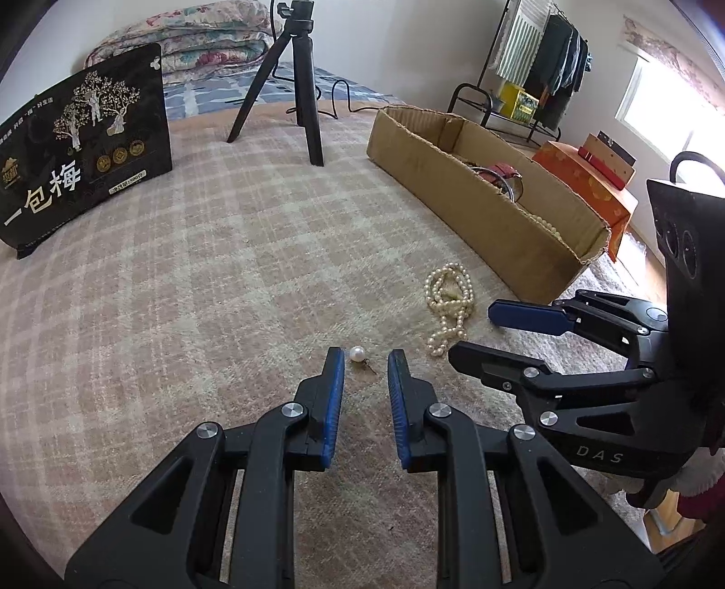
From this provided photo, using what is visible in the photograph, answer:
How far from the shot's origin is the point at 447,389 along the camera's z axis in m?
0.144

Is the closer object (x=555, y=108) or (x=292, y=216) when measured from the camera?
(x=292, y=216)

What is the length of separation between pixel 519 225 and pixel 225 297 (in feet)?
0.661

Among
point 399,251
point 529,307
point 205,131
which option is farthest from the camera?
point 205,131

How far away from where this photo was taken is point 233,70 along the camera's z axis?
70.9 centimetres

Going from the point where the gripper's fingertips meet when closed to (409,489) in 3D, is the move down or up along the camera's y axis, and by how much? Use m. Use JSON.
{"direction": "down", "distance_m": 0.062}

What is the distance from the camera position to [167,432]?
0.317 ft

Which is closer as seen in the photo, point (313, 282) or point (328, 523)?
point (328, 523)

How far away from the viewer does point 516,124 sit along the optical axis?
2.165 m

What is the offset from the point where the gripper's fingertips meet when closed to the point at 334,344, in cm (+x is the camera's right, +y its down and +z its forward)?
(-1.5, -0.3, 1.8)

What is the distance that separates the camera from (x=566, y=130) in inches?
80.09

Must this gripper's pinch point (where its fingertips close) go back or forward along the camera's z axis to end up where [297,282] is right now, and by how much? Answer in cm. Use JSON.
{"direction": "forward", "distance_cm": 4.0}

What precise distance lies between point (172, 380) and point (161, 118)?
0.814 ft

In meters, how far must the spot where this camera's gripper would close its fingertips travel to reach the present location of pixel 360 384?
0.017

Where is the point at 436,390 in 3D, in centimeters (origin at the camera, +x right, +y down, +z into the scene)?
(4.0, 5.7, 14.3)

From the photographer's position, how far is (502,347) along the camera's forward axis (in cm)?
16.9

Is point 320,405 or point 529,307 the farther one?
point 529,307

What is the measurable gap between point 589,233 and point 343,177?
0.958ft

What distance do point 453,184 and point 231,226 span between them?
0.180 metres

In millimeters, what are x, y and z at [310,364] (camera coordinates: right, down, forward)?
(-27, 40, 139)

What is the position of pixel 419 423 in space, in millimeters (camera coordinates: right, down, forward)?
(17, 41, 75)

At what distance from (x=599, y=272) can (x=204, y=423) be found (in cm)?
43.1

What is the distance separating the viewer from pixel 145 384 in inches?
4.20

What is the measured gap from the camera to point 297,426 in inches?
2.79

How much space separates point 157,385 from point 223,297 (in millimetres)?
66

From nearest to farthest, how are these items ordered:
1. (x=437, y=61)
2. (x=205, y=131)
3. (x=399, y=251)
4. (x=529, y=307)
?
(x=529, y=307)
(x=399, y=251)
(x=205, y=131)
(x=437, y=61)

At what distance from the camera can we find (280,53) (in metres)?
0.224
